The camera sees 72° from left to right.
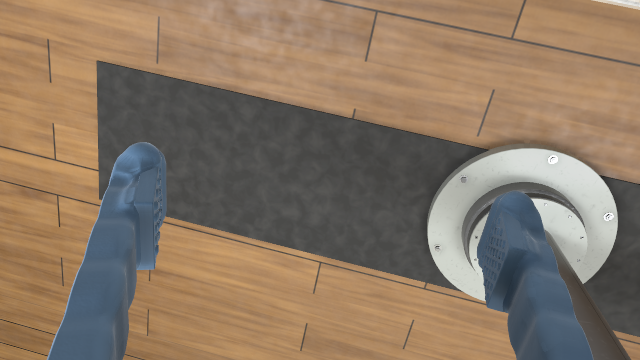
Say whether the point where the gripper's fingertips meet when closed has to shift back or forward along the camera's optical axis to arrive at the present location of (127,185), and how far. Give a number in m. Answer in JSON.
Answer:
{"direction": "back", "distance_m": 0.032}

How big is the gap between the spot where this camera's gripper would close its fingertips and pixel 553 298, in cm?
8.6

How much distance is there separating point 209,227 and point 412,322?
0.80m

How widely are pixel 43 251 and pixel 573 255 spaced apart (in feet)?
6.15

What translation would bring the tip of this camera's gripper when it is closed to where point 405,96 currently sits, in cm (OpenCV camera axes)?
(24.6, -25.2, 111.5)

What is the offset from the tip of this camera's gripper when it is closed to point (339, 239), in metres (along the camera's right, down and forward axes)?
(0.063, 0.193, 1.321)

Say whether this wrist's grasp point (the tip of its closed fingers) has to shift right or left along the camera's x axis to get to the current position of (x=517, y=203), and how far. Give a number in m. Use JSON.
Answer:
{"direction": "right", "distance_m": 0.069}

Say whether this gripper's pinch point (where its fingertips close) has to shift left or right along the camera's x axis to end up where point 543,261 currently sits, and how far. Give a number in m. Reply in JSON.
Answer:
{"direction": "right", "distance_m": 0.066}

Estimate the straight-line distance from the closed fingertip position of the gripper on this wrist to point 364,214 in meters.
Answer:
1.28

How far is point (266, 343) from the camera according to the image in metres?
1.74

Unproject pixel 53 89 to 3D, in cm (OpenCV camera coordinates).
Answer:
(-88.6, -30.1, 147.2)

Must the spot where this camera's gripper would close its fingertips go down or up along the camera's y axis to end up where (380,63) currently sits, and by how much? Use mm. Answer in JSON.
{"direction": "up", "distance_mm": 342}

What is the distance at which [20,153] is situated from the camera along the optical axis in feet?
5.22

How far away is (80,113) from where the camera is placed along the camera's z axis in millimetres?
1489

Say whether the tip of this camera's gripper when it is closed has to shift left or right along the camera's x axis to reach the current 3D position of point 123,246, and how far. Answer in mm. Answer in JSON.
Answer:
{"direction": "left", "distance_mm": 55}

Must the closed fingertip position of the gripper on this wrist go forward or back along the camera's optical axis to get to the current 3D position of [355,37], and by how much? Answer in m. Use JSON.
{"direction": "forward", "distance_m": 1.076}

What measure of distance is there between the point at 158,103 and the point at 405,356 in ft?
4.11

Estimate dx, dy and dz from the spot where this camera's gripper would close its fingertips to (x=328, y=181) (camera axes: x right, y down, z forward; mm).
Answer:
(24, -4, 1247)

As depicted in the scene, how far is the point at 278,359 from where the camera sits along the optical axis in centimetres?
176.0

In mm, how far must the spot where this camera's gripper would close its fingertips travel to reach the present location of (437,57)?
1163
